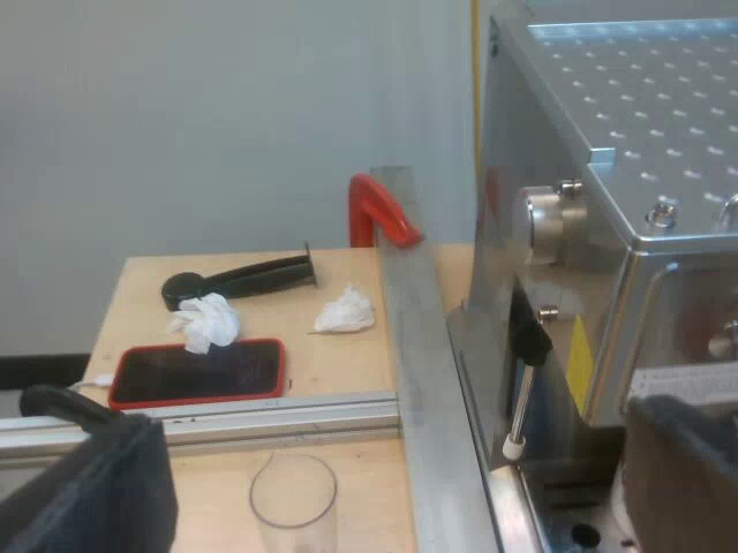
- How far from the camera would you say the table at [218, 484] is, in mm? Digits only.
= 552
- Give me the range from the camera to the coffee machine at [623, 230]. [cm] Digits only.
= 25.1
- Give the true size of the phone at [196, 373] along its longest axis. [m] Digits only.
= 0.150
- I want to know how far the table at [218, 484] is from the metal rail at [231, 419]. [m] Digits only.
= 0.051
